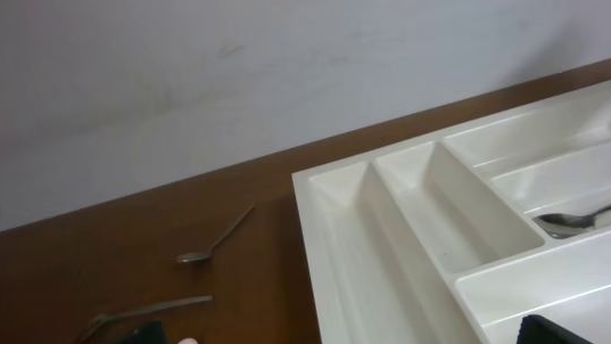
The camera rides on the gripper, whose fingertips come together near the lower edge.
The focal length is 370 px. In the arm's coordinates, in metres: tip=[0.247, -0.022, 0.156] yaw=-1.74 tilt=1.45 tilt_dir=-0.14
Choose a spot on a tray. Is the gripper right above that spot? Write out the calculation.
Tray: pixel (436, 262)
Where the gripper would land: below the image
Error right in the image ≈ 0.042 m
Error up in the image ≈ 0.138 m
Image right, in the arm's axes = (cos(yaw), sin(yaw)) = (cos(-1.74), sin(-1.74)) = (-0.168, -0.986)
Image up, in the arm's axes = (-sin(yaw), cos(yaw)) = (0.986, -0.168)
Move = error right · image right + error up · image up = 0.042 · (-0.168, -0.986) + 0.138 · (0.986, -0.168) = (0.129, -0.065) m
Goal = tip + move = (0.247, -0.022) + (0.129, -0.065) = (0.376, -0.087) m
Length of the move = √(0.129² + (-0.065)²) = 0.144 m
Lined up (within 0.02 m)? 0.144 ≥ 0.02, so no
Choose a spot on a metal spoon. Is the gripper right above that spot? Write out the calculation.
Metal spoon: pixel (196, 256)
Where the gripper would land: below the image
Error right in the image ≈ -0.209 m
Error up in the image ≈ 0.257 m
Image right, in the arm's axes = (cos(yaw), sin(yaw)) = (cos(-1.74), sin(-1.74)) = (-0.168, -0.986)
Image up, in the arm's axes = (-sin(yaw), cos(yaw)) = (0.986, -0.168)
Move = error right · image right + error up · image up = -0.209 · (-0.168, -0.986) + 0.257 · (0.986, -0.168) = (0.289, 0.163) m
Goal = tip + move = (0.247, -0.022) + (0.289, 0.163) = (0.536, 0.141) m
Length of the move = √(0.289² + 0.163²) = 0.332 m
Lined up (within 0.02 m)? 0.332 ≥ 0.02, so no
